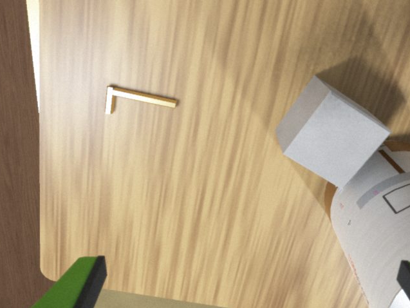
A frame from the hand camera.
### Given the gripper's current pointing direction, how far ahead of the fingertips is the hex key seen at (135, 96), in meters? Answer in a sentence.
Moving straight along its axis, the tool tip reaches the level of the hex key seen at (135, 96) after 0.126 m.

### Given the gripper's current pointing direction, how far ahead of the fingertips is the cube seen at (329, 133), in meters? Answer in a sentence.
Moving straight along its axis, the tool tip reaches the level of the cube seen at (329, 133) after 0.090 m.

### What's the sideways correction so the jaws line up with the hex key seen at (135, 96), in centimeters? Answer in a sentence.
The lateral shift required before the jaws line up with the hex key seen at (135, 96) is 6.0 cm left.

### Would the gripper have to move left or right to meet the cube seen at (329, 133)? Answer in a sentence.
The cube seen at (329, 133) lies to the gripper's right.

